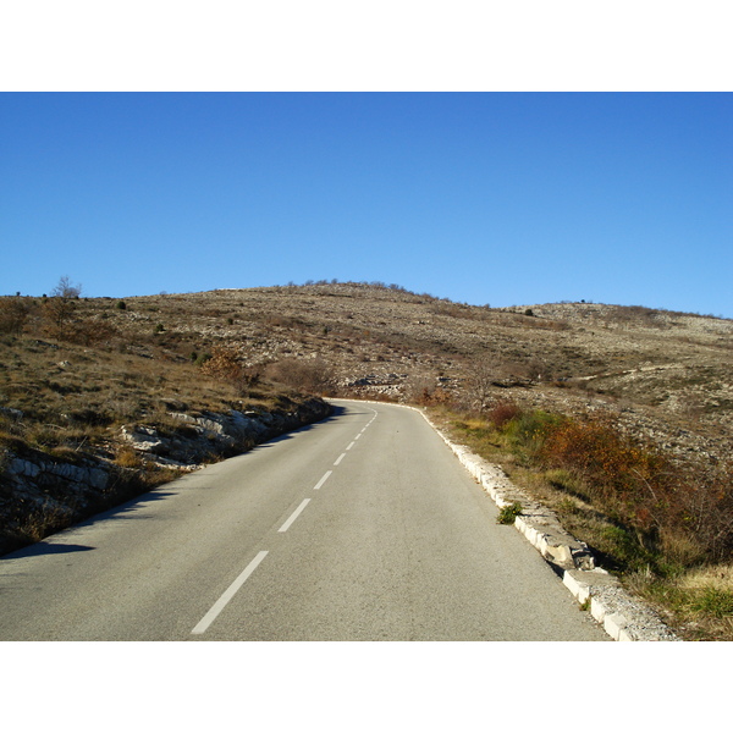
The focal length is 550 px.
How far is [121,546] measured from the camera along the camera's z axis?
727cm

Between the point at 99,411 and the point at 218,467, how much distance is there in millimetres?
3895

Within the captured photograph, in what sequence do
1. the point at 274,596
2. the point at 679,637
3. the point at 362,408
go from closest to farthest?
the point at 679,637 < the point at 274,596 < the point at 362,408

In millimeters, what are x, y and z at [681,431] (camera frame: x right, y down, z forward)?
(16062, 3337, 27844)

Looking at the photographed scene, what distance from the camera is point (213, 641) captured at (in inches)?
176

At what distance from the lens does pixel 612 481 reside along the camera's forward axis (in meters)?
12.9

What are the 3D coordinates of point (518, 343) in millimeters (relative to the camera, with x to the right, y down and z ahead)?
(20970, -3116, 75188)

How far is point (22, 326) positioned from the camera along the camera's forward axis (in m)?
32.2

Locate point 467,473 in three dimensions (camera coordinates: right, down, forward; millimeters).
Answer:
(2455, 2603, 13281)

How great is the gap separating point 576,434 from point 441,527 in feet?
24.7

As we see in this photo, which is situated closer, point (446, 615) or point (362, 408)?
point (446, 615)

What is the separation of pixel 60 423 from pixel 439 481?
9.26 meters

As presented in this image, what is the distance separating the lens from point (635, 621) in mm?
4754

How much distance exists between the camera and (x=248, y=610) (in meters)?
5.10

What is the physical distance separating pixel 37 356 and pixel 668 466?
2281 cm

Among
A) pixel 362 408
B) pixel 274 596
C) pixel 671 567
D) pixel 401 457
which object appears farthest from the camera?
pixel 362 408

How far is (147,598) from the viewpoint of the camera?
5406 mm

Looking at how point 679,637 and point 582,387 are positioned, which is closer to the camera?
point 679,637

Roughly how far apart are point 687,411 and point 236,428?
3385cm

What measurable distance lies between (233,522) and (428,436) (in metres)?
14.1

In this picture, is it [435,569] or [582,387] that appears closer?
[435,569]

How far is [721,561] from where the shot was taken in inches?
304

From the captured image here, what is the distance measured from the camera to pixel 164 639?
4531 millimetres
